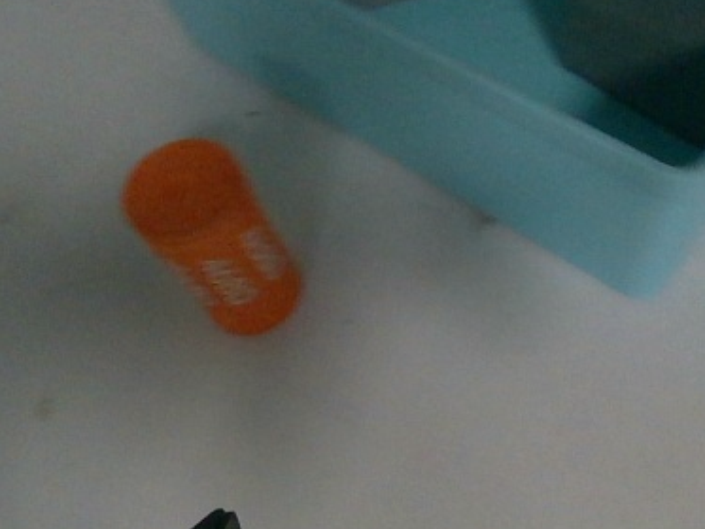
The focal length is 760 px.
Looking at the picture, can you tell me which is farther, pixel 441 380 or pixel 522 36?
pixel 522 36

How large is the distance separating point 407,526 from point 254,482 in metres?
0.067

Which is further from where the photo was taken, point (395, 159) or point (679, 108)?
point (395, 159)

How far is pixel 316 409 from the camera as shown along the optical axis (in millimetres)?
321

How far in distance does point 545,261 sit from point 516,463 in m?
0.093

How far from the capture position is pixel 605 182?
0.241 metres

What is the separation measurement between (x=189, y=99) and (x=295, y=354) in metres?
0.166

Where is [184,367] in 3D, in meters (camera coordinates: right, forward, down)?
(-0.074, 0.344, 0.047)

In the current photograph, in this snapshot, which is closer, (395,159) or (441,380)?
(441,380)

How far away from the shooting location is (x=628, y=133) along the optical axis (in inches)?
13.54

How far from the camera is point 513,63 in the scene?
0.380 meters

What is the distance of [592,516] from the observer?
0.273 m

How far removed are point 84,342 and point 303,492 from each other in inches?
5.13

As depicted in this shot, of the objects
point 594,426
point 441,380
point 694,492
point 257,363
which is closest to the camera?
point 694,492

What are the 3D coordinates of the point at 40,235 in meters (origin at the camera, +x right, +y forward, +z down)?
(-0.153, 0.400, -0.013)

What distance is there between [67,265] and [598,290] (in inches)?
9.96

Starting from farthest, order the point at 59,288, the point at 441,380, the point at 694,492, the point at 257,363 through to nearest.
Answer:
1. the point at 59,288
2. the point at 257,363
3. the point at 441,380
4. the point at 694,492

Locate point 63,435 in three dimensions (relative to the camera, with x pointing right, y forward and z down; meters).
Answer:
(-0.125, 0.340, 0.075)

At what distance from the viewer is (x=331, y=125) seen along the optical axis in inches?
15.51

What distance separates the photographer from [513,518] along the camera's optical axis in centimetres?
27.9

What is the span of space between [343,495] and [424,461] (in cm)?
3.5

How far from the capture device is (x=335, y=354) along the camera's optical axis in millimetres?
332

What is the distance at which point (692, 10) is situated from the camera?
287 mm
